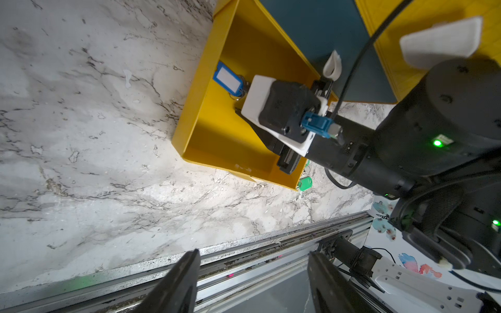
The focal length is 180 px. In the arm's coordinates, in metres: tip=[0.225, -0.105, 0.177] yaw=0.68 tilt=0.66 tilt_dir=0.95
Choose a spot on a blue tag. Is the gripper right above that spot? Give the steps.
Blue tag: at (225, 77)
Where the gripper would land: (175, 168)
Gap right in the picture ≈ 0.047 m
Gap up in the picture ≈ 0.097 m
Picture right, in the arm's axes = (cos(yaw), sin(yaw)) = (cos(0.68), sin(0.68)) = (0.778, 0.629)
Picture up, in the arm's axes = (-sin(yaw), cos(yaw)) = (-0.629, 0.778)
Move = gap right × picture right + gap up × picture up = 0.047 × (0.778, 0.629) + 0.097 × (-0.629, 0.778) = (-0.024, 0.105) m
New position = tip + move = (0.225, -0.105) + (-0.024, 0.105) = (0.201, 0.000) m
Distance to move = √((-0.024)² + 0.105²) = 0.108 m
Lined up (within 0.02 m)? 0.108 ≥ 0.02, so no
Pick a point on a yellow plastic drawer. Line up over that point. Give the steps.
Yellow plastic drawer: at (214, 140)
Where the gripper would land: (175, 168)
Gap right in the picture ≈ 0.054 m
Gap up in the picture ≈ 0.027 m
Picture right, in the arm's axes = (cos(yaw), sin(yaw)) = (cos(0.68), sin(0.68)) = (0.778, 0.629)
Picture up, in the arm's axes = (-sin(yaw), cos(yaw)) = (-0.629, 0.778)
Move = gap right × picture right + gap up × picture up = 0.054 × (0.778, 0.629) + 0.027 × (-0.629, 0.778) = (0.025, 0.055) m
New position = tip + move = (0.225, -0.105) + (0.025, 0.055) = (0.250, -0.050) m
Distance to move = √(0.025² + 0.055²) = 0.060 m
Already lined up (within 0.02 m)? 0.060 ≥ 0.02, so no
